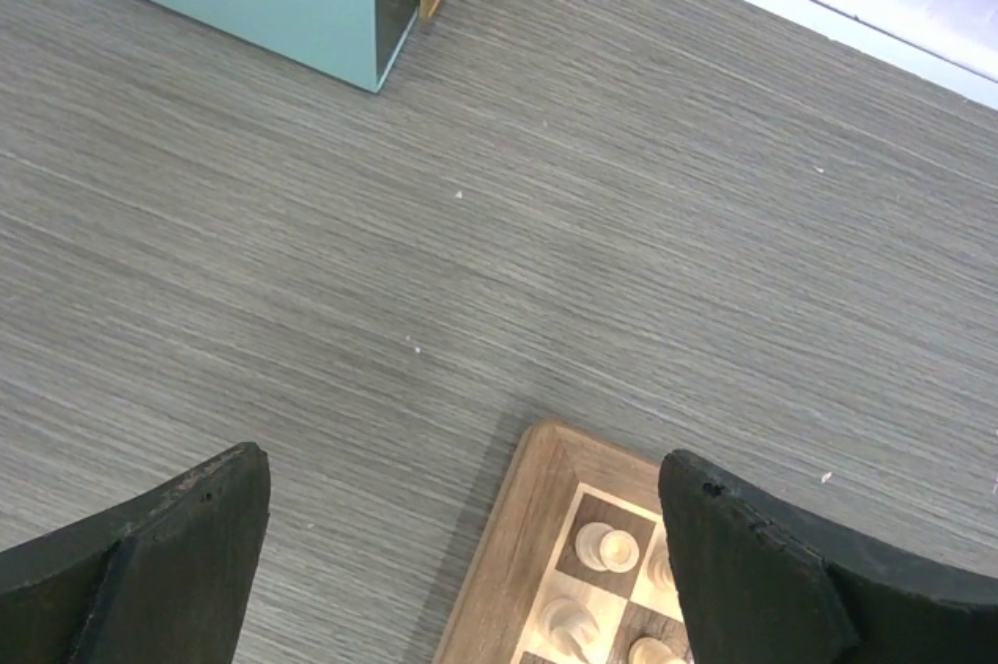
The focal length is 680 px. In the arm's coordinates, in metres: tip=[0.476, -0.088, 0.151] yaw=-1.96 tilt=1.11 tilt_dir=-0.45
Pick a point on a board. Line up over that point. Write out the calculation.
Board: at (578, 486)
Going straight down, the gripper lands at: (424, 501)
Error right in the image ≈ 0.055 m
Error up in the image ≈ 0.004 m
Image right, in the arm's axes = (cos(yaw), sin(yaw)) = (cos(-1.96), sin(-1.96)) = (-0.379, -0.925)
Image up, in the arm's axes = (-sin(yaw), cos(yaw)) = (0.925, -0.379)
Move = error right × image right + error up × image up = 0.055 × (-0.379, -0.925) + 0.004 × (0.925, -0.379) = (-0.017, -0.052) m
Target = tip + move = (0.476, -0.088) + (-0.017, -0.052) = (0.459, -0.140) m
Distance to move = √((-0.017)² + (-0.052)²) = 0.055 m
Lined up to begin with (within 0.02 m)? 0.055 ≥ 0.02, so no
